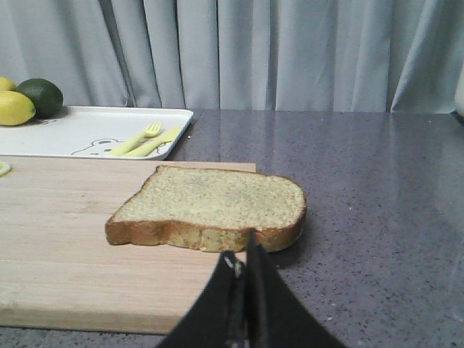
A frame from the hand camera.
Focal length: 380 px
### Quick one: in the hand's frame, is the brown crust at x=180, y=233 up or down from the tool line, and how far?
Down by 2.5 inches.

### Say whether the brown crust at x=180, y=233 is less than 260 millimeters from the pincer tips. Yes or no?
Yes.

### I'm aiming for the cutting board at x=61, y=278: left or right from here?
Left.

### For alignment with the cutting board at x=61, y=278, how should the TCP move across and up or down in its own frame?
Left by 4.5 inches; down by 2.9 inches.

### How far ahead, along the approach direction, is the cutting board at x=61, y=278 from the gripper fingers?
Roughly 4.0 inches.

